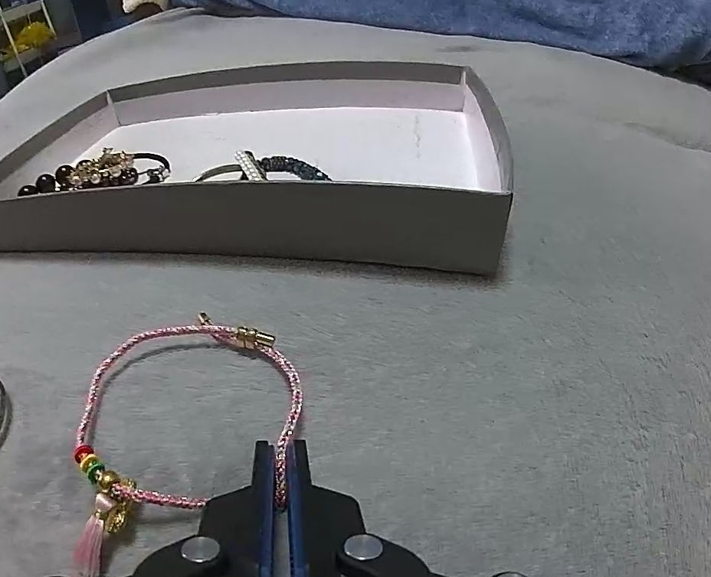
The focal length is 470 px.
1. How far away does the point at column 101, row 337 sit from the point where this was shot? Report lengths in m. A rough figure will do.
About 0.16 m.
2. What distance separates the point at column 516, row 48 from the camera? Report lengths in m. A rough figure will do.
About 0.60 m.
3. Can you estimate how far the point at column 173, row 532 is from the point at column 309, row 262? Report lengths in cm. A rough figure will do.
About 12 cm.
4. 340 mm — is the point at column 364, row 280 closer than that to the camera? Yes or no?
Yes.
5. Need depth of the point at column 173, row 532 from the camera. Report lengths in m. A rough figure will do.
About 0.10 m.
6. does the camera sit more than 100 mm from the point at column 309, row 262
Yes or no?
Yes.
